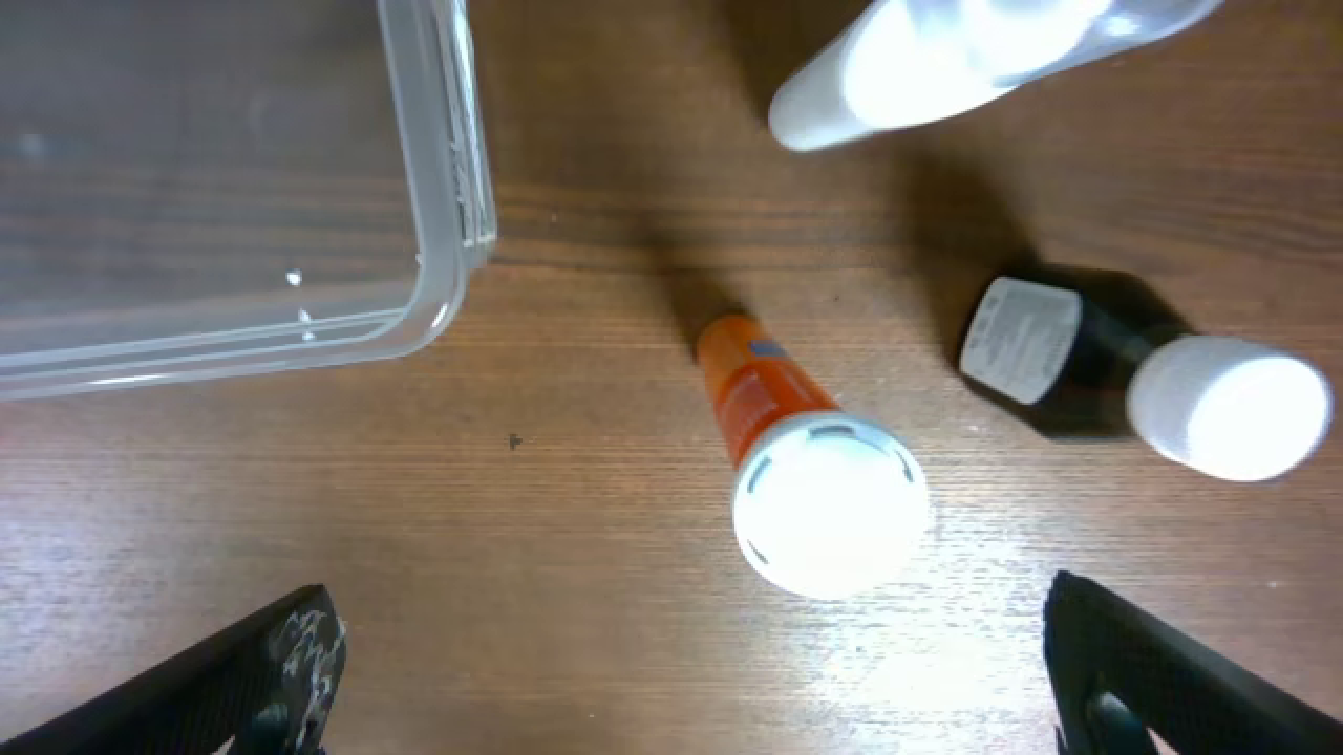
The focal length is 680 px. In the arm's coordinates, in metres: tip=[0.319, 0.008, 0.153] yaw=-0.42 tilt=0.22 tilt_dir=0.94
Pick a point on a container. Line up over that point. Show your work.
Container: at (832, 485)
Going straight down, the gripper lands at: (647, 375)
Error right in the picture: about 0.029 m
Error up in the picture: about 0.011 m, ignoring height (the point only appears below the landing spot because of the viewpoint)
Picture right, in the arm's axes = (cos(yaw), sin(yaw)) = (cos(-0.42), sin(-0.42)) = (0.913, -0.408)
Picture up, in the arm's axes = (-sin(yaw), cos(yaw)) = (0.408, 0.913)
Move = error right * picture right + error up * picture up = 0.029 * (0.913, -0.408) + 0.011 * (0.408, 0.913) = (0.031, -0.002) m
Target = tip + move = (0.319, 0.008) + (0.031, -0.002) = (0.350, 0.006) m
Distance to move = sqrt(0.031^2 + (-0.002)^2) = 0.031 m
Lined up already (within 0.02 m)? 0.031 >= 0.02, so no
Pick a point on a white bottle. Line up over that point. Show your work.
White bottle: at (930, 55)
Going straight down, the gripper lands at: (647, 375)
Error right in the picture: about 0.055 m
Error up in the picture: about 0.088 m
Picture right, in the arm's axes = (cos(yaw), sin(yaw)) = (cos(-0.42), sin(-0.42)) = (0.913, -0.408)
Picture up, in the arm's axes = (-sin(yaw), cos(yaw)) = (0.408, 0.913)
Move = error right * picture right + error up * picture up = 0.055 * (0.913, -0.408) + 0.088 * (0.408, 0.913) = (0.086, 0.058) m
Target = tip + move = (0.319, 0.008) + (0.086, 0.058) = (0.405, 0.066) m
Distance to move = sqrt(0.086^2 + 0.058^2) = 0.104 m
Lined up already (within 0.02 m)? 0.104 >= 0.02, so no
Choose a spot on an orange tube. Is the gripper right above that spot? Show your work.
Orange tube: at (762, 389)
Going straight down, the gripper lands at: (647, 375)
Error right in the picture: about 0.023 m
Error up in the picture: about 0.019 m, ignoring height (the point only appears below the landing spot because of the viewpoint)
Picture right, in the arm's axes = (cos(yaw), sin(yaw)) = (cos(-0.42), sin(-0.42)) = (0.913, -0.408)
Picture up, in the arm's axes = (-sin(yaw), cos(yaw)) = (0.408, 0.913)
Move = error right * picture right + error up * picture up = 0.023 * (0.913, -0.408) + 0.019 * (0.408, 0.913) = (0.029, 0.008) m
Target = tip + move = (0.319, 0.008) + (0.029, 0.008) = (0.348, 0.016) m
Distance to move = sqrt(0.029^2 + 0.008^2) = 0.030 m
Lined up (within 0.02 m)? 0.030 >= 0.02, so no
